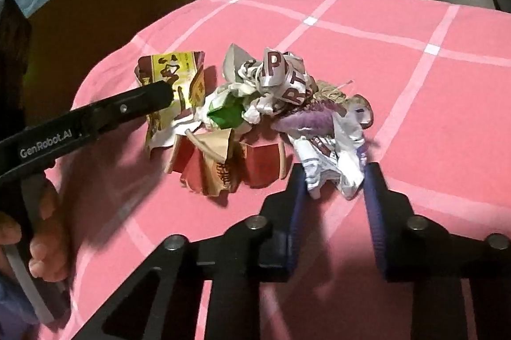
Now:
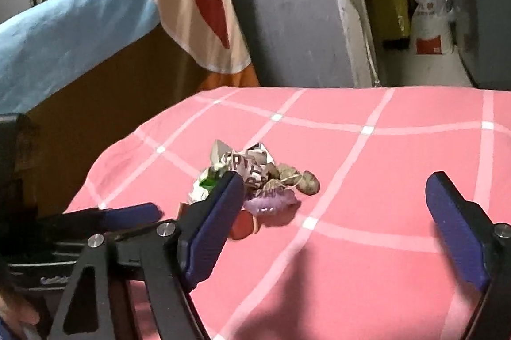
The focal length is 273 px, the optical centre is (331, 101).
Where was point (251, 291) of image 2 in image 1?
hidden
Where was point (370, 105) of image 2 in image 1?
[433, 20]
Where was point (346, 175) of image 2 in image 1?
[411, 107]
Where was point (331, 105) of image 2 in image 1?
[382, 12]
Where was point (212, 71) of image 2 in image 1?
out of view
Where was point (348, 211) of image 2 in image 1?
[418, 160]
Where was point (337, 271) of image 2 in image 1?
hidden
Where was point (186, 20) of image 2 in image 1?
out of view
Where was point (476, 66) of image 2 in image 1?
out of view
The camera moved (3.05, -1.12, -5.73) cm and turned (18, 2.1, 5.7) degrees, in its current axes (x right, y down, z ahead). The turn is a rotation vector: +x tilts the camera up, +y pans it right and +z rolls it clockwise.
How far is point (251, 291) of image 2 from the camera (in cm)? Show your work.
In image 1: hidden, so can't triangulate
Estimated depth ≈ 12.3 cm
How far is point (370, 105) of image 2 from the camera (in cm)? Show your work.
In image 1: (433, 20)
Lens distortion: too large to triangulate
Estimated depth ≈ 27.2 cm
